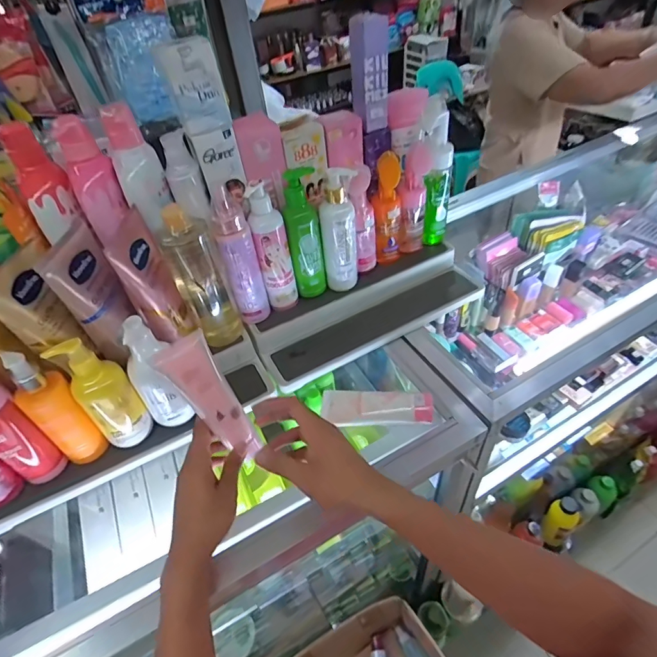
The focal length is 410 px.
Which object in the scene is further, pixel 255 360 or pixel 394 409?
pixel 255 360

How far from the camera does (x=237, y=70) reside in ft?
2.694

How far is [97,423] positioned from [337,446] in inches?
11.34

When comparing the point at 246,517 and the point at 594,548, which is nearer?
the point at 246,517

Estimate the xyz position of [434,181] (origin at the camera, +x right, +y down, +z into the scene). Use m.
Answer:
(0.165, -0.229, 0.637)

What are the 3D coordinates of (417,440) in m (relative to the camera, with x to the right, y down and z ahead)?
(0.117, 0.148, 0.541)

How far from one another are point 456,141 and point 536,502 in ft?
6.811

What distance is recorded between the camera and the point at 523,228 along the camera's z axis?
944 millimetres

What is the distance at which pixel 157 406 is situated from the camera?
50.3cm

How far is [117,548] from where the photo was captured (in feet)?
1.897

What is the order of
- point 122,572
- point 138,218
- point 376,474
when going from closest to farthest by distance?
point 376,474, point 138,218, point 122,572

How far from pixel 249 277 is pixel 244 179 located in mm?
126

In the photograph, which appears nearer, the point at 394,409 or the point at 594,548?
the point at 394,409

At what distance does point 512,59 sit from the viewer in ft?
3.940

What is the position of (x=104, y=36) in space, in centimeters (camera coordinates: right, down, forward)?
(-33.8, -44.1, 62.0)

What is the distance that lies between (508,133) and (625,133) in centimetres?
74.8

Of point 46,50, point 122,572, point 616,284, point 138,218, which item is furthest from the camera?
point 616,284

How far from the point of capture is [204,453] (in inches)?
17.51

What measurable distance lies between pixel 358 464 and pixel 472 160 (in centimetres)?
249.0

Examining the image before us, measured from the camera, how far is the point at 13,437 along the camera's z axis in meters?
0.455

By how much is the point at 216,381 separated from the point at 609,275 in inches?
42.19

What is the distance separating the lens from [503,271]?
3.042 feet

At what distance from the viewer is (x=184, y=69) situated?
432mm
